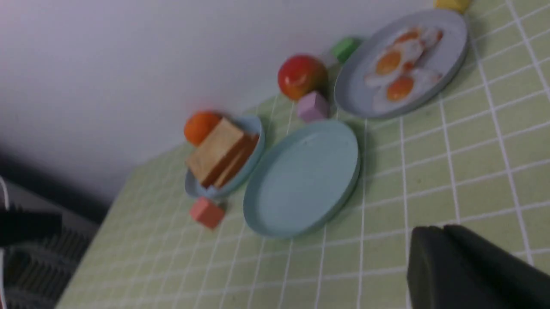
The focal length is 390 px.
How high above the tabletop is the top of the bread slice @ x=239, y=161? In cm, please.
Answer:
It reaches 2 centimetres.
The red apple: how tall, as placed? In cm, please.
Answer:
I'd say 7 centimetres.
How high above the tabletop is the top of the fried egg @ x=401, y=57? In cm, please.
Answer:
It reaches 2 centimetres.
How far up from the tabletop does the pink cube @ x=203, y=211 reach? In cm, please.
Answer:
I'd say 4 centimetres.
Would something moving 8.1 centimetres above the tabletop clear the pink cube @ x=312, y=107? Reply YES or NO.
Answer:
YES.
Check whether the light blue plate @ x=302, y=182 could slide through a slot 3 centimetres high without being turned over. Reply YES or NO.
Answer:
YES.
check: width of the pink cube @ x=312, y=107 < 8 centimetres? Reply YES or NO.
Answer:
YES.
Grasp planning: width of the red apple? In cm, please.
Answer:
My estimate is 8 centimetres.
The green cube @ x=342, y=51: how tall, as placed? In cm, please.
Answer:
It's 3 centimetres tall.
